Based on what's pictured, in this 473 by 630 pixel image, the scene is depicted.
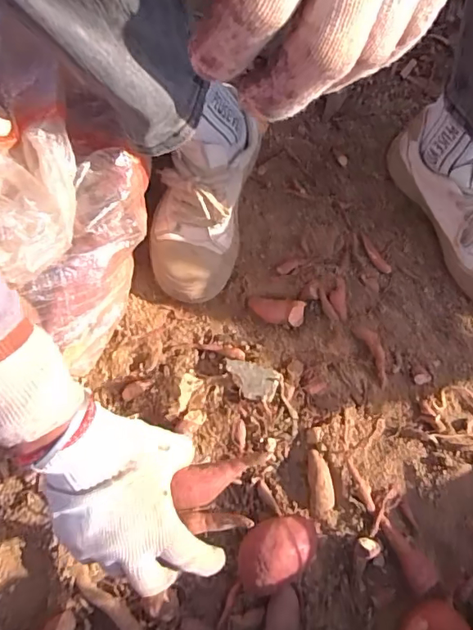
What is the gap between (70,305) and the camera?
47.9cm

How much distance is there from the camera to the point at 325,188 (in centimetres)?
58.0

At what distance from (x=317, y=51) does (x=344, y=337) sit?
1.307ft

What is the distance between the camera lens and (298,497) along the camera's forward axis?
0.488 meters

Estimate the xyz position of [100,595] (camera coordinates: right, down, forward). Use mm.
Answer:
(-121, 252, 469)

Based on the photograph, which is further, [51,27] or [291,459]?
[291,459]

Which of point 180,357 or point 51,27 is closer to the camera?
point 51,27

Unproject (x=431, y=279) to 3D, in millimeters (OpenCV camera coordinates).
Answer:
(222, -41, 559)

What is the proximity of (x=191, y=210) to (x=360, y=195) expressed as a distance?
0.197m

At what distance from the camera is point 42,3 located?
0.937 feet

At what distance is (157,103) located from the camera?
14.85 inches

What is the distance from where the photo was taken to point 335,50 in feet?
0.538

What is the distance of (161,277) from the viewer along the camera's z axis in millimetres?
555

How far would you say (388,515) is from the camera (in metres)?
0.477

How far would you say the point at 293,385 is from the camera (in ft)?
1.702

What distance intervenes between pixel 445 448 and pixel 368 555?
13.3cm

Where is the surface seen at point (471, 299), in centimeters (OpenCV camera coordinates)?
(25.9, -1.7, 53.9)

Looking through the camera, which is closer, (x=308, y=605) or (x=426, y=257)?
(x=308, y=605)

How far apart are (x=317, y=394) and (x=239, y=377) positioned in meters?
0.082

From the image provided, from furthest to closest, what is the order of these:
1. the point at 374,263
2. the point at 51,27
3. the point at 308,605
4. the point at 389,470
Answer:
the point at 374,263, the point at 389,470, the point at 308,605, the point at 51,27

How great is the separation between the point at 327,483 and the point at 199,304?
0.761 feet

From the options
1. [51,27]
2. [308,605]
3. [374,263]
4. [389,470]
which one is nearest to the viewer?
[51,27]

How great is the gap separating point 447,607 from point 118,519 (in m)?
0.301
